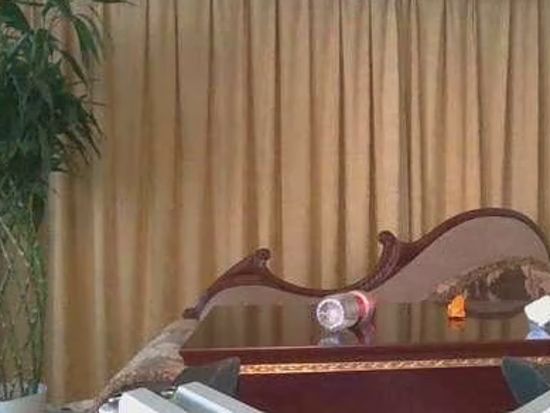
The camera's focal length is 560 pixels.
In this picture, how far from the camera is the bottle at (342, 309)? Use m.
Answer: It's roughly 0.971 metres from the lens.
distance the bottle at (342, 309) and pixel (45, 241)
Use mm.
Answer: Around 2362 millimetres, point to point.
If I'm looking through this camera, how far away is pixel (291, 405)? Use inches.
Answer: I'd estimate 34.4 inches.
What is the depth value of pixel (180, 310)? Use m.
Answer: I'd estimate 2.984 metres.
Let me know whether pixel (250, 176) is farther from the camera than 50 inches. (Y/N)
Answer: Y
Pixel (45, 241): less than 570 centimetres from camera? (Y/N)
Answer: Y
